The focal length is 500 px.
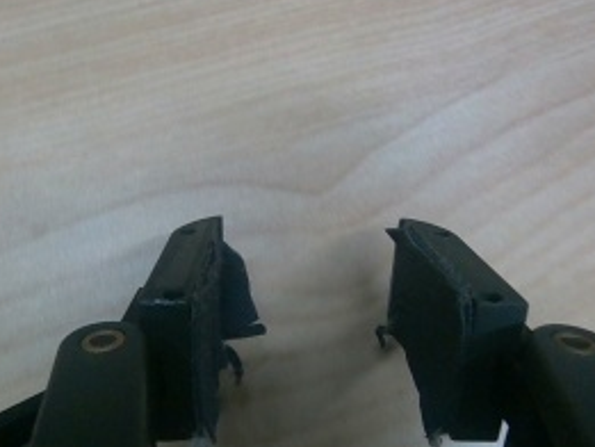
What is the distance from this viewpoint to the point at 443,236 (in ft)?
0.289

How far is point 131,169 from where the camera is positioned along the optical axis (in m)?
0.117

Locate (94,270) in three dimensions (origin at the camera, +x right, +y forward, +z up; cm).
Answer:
(-4.5, 10.8, -1.0)

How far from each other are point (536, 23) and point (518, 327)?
105 millimetres

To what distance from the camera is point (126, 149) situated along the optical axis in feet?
0.389

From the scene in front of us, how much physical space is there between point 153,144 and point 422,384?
81 millimetres

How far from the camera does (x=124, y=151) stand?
118 millimetres

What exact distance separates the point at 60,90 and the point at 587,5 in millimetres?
145

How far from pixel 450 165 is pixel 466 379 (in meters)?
0.064

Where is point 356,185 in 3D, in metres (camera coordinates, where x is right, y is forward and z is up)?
(0.014, 0.120, 0.009)

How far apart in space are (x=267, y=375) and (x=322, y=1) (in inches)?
3.96

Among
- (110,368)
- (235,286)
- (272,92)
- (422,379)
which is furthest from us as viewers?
(272,92)

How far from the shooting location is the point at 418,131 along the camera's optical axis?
0.127 m

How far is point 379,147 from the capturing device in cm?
12.4

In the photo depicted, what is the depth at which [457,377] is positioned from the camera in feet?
0.238

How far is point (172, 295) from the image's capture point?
0.233ft

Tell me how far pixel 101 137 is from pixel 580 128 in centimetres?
12.0

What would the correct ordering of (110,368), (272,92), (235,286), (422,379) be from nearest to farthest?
(110,368) < (422,379) < (235,286) < (272,92)

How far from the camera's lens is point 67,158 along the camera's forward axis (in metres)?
0.117

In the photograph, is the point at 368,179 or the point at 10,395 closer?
the point at 10,395

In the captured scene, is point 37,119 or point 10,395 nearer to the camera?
point 10,395

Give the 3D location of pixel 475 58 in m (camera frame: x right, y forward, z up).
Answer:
(0.047, 0.136, 0.044)

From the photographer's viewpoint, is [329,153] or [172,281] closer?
[172,281]
